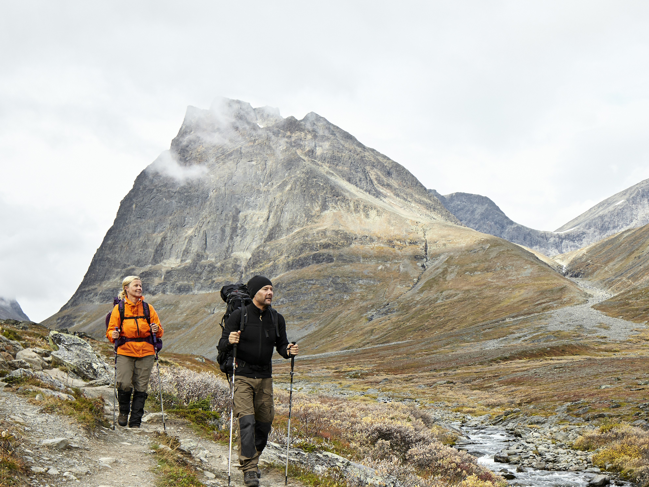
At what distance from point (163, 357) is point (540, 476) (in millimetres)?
37621

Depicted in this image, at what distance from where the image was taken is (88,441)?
534 inches

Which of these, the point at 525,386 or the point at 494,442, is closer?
the point at 494,442

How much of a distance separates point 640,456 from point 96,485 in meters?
24.9

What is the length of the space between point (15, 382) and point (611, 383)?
53563 millimetres

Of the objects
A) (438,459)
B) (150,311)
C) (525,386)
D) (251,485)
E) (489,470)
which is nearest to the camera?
(251,485)

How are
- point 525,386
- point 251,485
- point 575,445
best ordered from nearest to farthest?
1. point 251,485
2. point 575,445
3. point 525,386

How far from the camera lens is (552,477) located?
24.6m

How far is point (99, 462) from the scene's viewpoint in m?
12.0

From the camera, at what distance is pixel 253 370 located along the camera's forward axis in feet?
40.2

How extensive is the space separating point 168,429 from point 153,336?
10.1 ft

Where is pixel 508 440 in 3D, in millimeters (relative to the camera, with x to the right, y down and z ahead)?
(12237, 12924, 35923)

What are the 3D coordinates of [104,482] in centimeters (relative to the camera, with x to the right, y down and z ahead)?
(-381, 424, 1063)

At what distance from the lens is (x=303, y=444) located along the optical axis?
16.5 metres

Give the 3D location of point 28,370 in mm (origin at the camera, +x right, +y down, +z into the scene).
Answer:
(-10241, 4450, 21277)

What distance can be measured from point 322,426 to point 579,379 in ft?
159

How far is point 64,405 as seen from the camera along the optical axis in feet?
52.3

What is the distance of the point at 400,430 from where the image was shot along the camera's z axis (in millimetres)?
22578

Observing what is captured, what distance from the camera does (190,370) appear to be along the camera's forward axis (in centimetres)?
3773

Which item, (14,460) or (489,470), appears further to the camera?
(489,470)

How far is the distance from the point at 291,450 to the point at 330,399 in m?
31.0

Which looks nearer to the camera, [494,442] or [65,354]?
[65,354]

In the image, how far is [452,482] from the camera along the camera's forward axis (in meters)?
18.0
